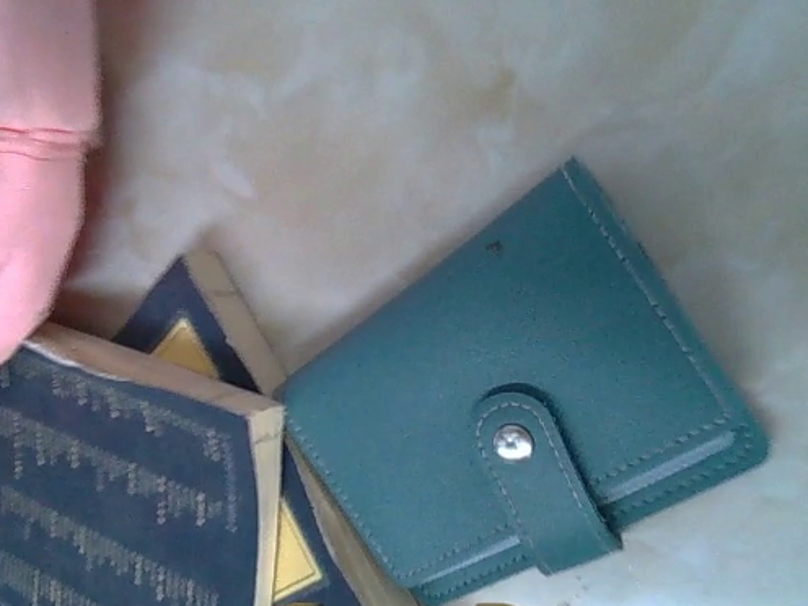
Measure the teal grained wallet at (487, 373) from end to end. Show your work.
Real size ≈ 7.9 cm
Edge pixels: (422, 279), (609, 549)
Size in pixels = √((609 − 422)² + (549 − 279)²) = 328 px
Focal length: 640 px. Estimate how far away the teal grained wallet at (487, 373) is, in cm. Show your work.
Depth = focal length × real size ÷ size in pixels = 640 × 7.9 ÷ 328 = 15.4 cm
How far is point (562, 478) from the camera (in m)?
0.150
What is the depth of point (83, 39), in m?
0.172
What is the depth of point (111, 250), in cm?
23.1
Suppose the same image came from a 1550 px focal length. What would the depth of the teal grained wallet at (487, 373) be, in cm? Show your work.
Depth = focal length × real size ÷ size in pixels = 1550 × 7.9 ÷ 328 = 37.3 cm
